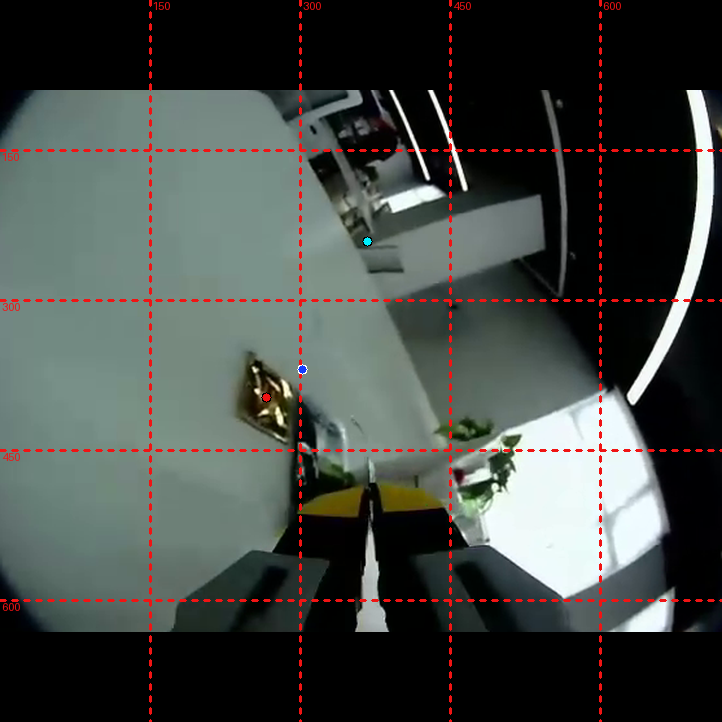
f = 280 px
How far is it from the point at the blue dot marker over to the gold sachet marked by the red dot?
3.2 in
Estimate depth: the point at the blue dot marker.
11.4 in
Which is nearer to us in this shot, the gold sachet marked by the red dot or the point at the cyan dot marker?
the gold sachet marked by the red dot
